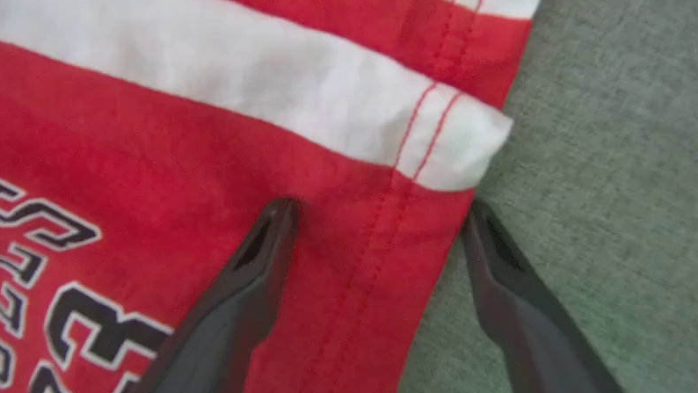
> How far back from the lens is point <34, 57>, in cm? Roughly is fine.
10 centimeters
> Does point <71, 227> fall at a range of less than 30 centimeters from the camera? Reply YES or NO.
YES
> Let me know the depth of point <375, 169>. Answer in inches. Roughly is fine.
4 inches
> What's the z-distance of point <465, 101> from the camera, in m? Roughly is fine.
0.09 meters
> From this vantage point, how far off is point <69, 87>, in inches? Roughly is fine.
4 inches
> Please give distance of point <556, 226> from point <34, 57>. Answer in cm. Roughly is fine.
13 centimeters
